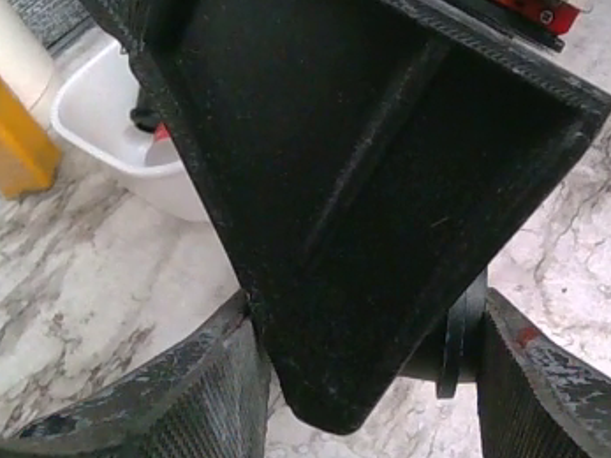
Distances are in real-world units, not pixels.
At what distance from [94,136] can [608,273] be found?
1.138ft

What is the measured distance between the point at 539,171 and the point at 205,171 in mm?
50

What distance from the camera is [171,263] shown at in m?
0.437

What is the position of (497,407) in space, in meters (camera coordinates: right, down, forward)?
(0.032, 0.030, 0.113)

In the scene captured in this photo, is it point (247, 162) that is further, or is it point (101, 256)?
point (101, 256)

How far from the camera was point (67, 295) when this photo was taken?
1.475 feet

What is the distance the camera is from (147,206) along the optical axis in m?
0.479

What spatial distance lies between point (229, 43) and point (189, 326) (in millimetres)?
316

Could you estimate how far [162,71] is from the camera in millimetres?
101

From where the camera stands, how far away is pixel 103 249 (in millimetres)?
466

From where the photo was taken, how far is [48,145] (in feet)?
1.731

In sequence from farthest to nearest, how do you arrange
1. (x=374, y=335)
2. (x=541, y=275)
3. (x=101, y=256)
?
(x=101, y=256), (x=541, y=275), (x=374, y=335)

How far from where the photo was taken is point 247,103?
10.4 cm

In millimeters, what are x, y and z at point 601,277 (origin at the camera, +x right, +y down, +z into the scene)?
(148, 24, 331)

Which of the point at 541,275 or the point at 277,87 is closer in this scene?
the point at 277,87

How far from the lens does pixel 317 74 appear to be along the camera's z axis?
0.323 feet

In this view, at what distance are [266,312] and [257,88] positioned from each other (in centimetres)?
4.0

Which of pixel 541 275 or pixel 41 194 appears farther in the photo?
pixel 41 194

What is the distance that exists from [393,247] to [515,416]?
31 millimetres

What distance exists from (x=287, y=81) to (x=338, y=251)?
28 mm

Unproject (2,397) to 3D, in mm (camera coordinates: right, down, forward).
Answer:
(-171, 96, 415)

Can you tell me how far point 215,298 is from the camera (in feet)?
1.336

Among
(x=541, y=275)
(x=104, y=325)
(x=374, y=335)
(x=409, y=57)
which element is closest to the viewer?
(x=409, y=57)
